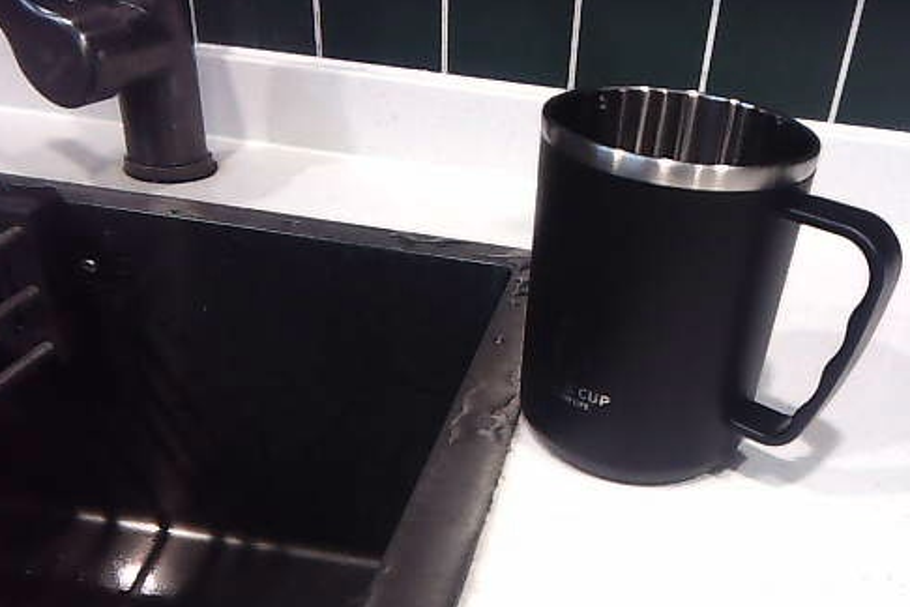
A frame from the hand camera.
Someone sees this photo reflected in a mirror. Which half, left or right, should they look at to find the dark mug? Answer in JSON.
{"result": "left"}
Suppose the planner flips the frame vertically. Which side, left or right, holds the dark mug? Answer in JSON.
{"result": "right"}
